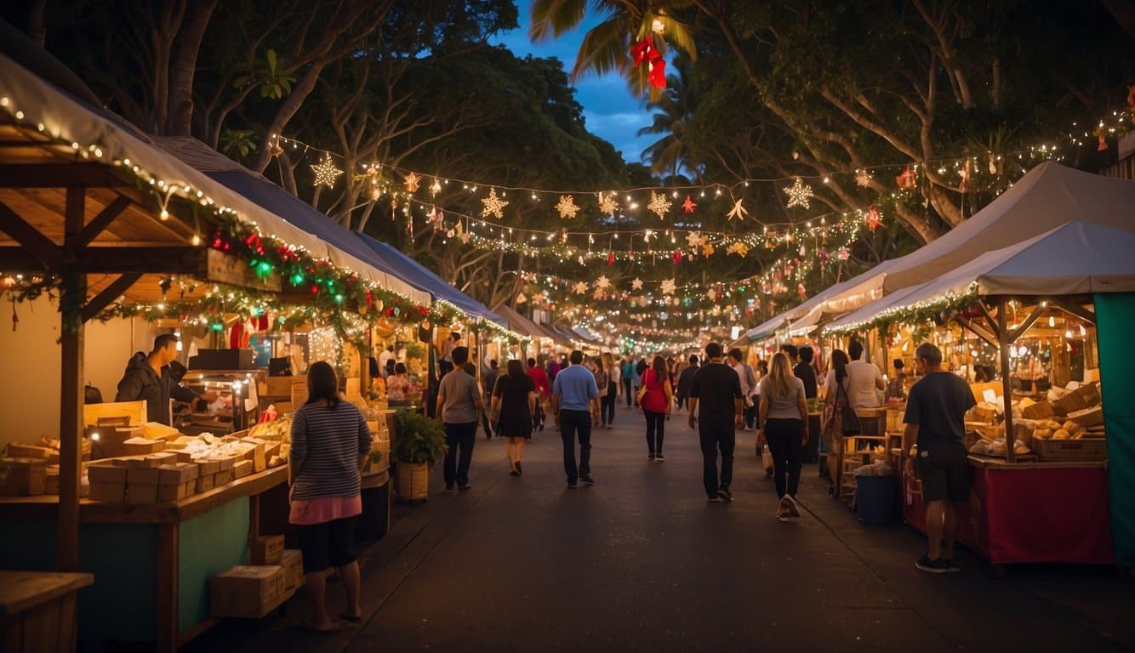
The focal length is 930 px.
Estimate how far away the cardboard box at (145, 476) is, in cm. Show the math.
Endpoints: (127, 475), (158, 476)
Physical size ≈ 17.8 cm
Size in the image = sqrt((158 - 127)^2 + (476 - 475)^2) = 31 px
Depth = focal length * physical size / size in the image = 930 * 17.8 / 31 = 534.0 cm
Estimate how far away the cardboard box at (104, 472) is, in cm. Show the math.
Endpoints: (87, 472), (126, 472)
Physical size ≈ 22.3 cm
Size in the image = 126 - 87 = 39 px
Depth = focal length * physical size / size in the image = 930 * 22.3 / 39 = 531.8 cm
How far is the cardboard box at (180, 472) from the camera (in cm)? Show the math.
Endpoints: (158, 474), (197, 473)
Physical size ≈ 22.3 cm
Size in the image = sqrt((197 - 158)^2 + (474 - 473)^2) = 39 px
Depth = focal length * physical size / size in the image = 930 * 22.3 / 39 = 531.8 cm
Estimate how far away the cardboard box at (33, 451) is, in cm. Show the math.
Endpoints: (5, 447), (55, 452)
Physical size ≈ 33.3 cm
Size in the image = sqrt((55 - 5)^2 + (452 - 447)^2) = 50 px
Depth = focal length * physical size / size in the image = 930 * 33.3 / 50 = 619.4 cm
